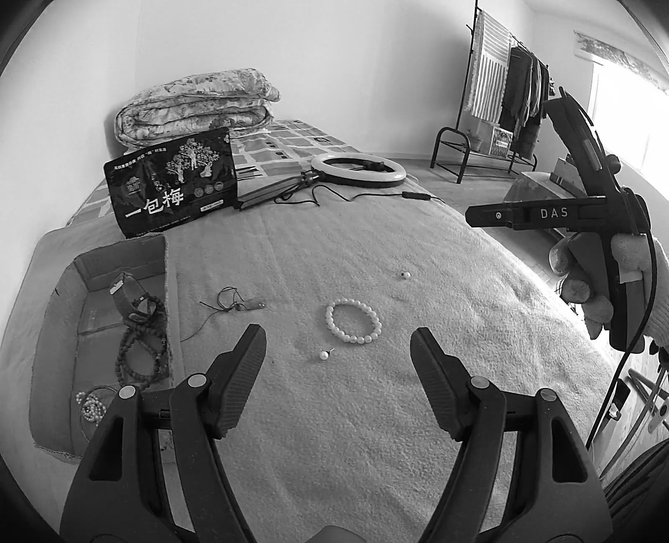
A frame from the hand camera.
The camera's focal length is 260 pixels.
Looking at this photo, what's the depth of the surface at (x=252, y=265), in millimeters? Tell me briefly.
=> About 333 millimetres from the camera.
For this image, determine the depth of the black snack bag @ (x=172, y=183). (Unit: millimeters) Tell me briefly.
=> Looks like 362 millimetres.
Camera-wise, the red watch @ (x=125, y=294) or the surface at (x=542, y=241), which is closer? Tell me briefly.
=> The nearer one is the red watch @ (x=125, y=294).
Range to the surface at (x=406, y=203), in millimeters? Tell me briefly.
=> It's about 528 millimetres away.
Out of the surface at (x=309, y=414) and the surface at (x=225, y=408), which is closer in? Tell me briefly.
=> The closer one is the surface at (x=225, y=408).
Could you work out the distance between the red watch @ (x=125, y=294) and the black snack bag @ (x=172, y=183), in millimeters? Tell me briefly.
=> 251 millimetres
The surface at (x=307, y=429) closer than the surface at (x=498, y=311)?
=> yes
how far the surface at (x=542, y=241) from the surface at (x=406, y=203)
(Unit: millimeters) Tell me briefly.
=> I get 1330 millimetres.
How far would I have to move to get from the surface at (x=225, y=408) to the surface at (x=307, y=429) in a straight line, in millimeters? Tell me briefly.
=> Best guess: 149 millimetres.
